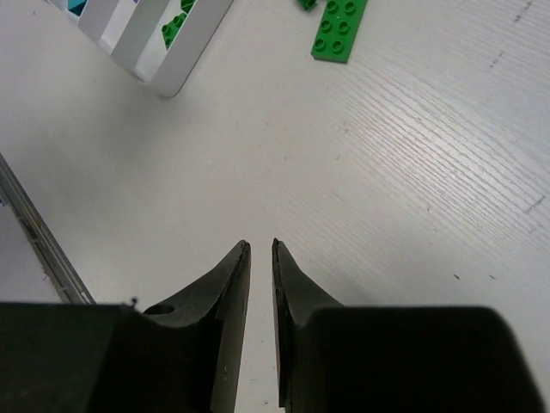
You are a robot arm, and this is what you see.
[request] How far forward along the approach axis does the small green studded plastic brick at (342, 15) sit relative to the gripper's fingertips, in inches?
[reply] 9 in
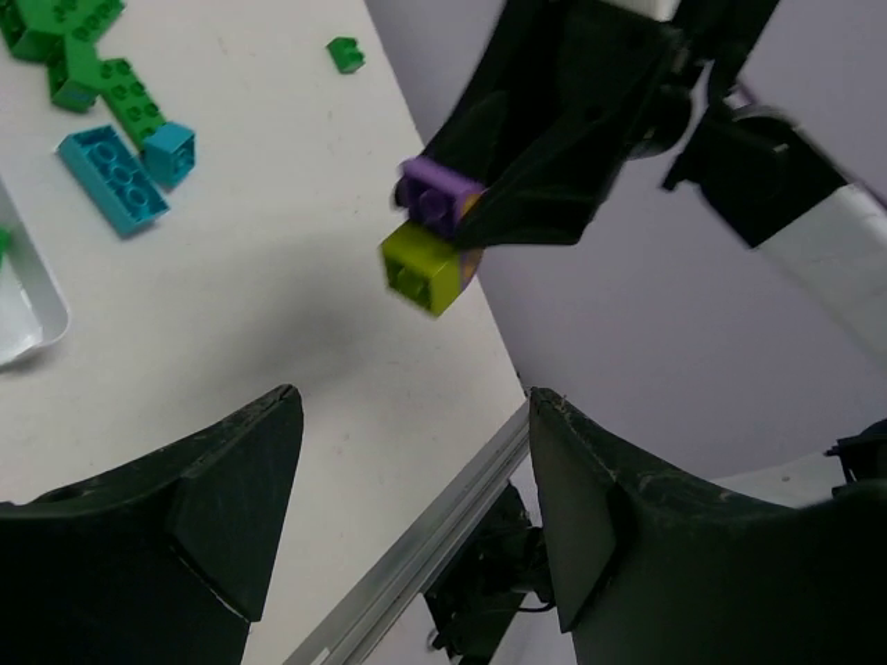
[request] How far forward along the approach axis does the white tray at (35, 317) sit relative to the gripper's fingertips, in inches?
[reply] 5 in
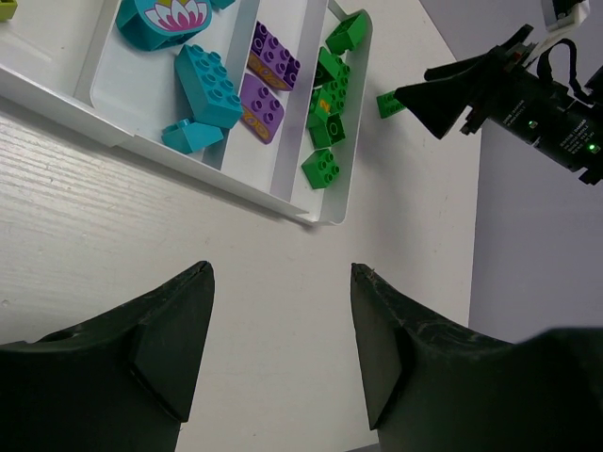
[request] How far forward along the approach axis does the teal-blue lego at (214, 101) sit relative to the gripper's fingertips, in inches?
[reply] 6 in
